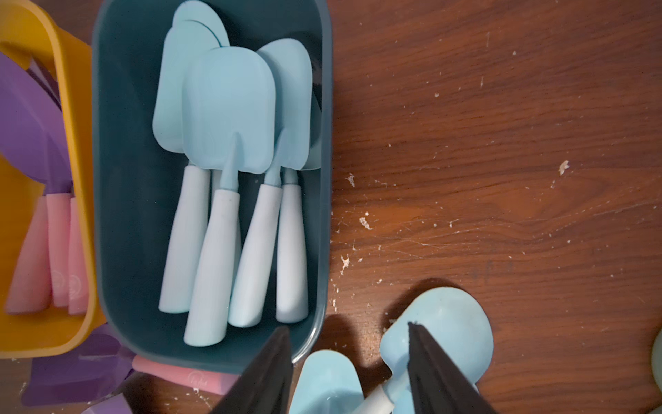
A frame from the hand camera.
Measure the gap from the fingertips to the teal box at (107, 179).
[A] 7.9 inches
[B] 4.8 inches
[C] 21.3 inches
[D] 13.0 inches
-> [A] 7.9 inches
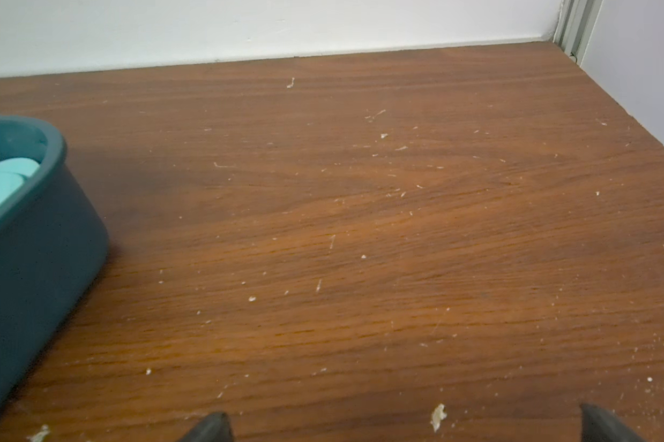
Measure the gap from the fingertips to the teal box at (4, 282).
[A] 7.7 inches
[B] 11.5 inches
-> [A] 7.7 inches
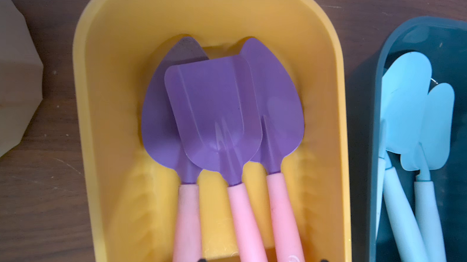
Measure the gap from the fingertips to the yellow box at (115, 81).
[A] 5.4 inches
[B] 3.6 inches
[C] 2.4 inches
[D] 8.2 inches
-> [A] 5.4 inches
